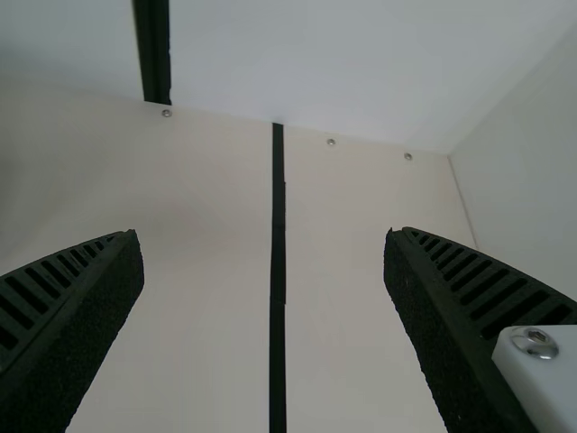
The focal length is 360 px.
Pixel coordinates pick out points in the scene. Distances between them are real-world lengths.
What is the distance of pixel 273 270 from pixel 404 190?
264 mm

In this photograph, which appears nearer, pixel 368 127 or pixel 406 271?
pixel 406 271

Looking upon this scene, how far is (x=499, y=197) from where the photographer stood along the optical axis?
0.514 metres

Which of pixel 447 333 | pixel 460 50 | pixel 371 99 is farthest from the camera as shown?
pixel 371 99

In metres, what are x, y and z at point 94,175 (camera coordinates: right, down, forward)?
(-0.244, -0.051, 0.441)

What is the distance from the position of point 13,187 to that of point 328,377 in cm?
42.0

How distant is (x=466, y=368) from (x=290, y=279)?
377 mm

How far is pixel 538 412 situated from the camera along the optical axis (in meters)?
0.053

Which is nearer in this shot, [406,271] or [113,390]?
[406,271]

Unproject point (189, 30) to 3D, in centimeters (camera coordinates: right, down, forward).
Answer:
(-12.3, -23.0, 43.5)

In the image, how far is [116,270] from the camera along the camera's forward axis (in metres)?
0.097

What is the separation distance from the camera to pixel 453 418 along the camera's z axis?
6.9 cm

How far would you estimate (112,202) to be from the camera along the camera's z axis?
42.8cm

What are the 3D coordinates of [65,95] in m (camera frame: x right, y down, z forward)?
(-0.315, -0.170, 0.494)

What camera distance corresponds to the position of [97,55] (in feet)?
1.520

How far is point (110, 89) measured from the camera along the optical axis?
0.510m

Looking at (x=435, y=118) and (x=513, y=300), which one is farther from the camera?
(x=435, y=118)

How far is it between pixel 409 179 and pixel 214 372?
0.416 m

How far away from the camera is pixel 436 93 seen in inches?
20.50

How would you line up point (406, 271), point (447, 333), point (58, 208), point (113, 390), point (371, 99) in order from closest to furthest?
point (447, 333) < point (406, 271) < point (113, 390) < point (58, 208) < point (371, 99)

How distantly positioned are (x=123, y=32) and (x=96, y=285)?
457mm

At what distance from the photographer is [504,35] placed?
444mm

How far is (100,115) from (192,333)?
330mm
